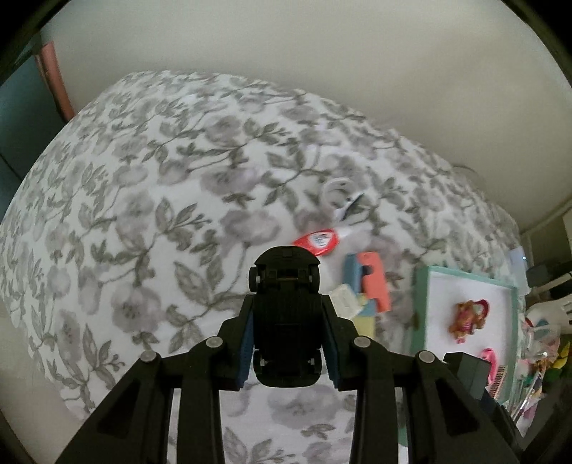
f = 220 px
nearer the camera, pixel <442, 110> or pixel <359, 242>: pixel <359, 242>
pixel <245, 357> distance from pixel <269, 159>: 27.0 cm
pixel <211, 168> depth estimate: 27.5 cm
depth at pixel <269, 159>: 29.2 cm
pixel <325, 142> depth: 32.0 cm
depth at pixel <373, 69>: 30.3 cm
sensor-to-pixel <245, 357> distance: 7.8 cm
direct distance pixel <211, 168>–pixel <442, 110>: 46.5 cm
